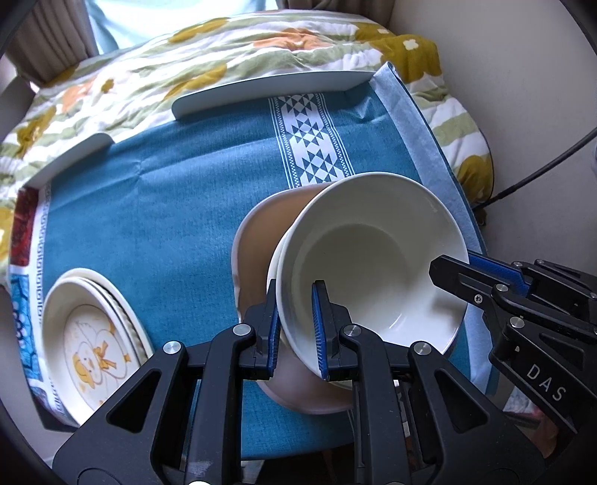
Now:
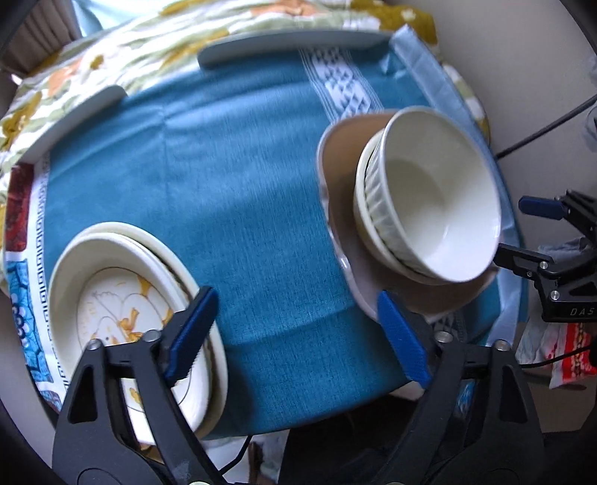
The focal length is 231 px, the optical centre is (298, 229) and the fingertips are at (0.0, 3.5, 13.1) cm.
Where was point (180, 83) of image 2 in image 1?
[156, 136]
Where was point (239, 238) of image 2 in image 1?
[188, 298]
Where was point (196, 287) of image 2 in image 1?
[145, 337]
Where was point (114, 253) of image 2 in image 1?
[89, 296]
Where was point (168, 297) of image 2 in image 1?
[122, 341]
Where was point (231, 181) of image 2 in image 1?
[186, 244]
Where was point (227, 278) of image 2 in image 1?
[177, 330]
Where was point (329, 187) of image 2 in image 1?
[240, 275]
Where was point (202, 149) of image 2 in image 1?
[166, 208]
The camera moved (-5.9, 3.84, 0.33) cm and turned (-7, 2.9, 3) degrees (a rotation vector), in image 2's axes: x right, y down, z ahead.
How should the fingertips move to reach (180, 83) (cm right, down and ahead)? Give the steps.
In image 1: (156, 136)
Lens distortion: too large to triangulate
Depth ≈ 21.1 cm
Right of the camera ≈ -14.3 cm
Down from the camera ≈ -17.7 cm
Offset = (right, down, depth) − fingertips = (-14.3, -17.7, 21.1) − (0.0, 3.5, 13.1) = (-14.3, -21.2, 8.0) cm
Between the fingers? no
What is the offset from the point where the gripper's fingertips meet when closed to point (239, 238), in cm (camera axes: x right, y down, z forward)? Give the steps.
In image 1: (188, 298)
Lens distortion: too large to triangulate
Depth ≈ 18.5 cm
Right of the camera ≈ -4.9 cm
Down from the camera ≈ 0.8 cm
Offset = (right, down, depth) − fingertips = (-4.9, 0.8, 18.5) − (0.0, 3.5, 13.1) = (-4.9, -2.7, 5.4) cm
Between the fingers? no
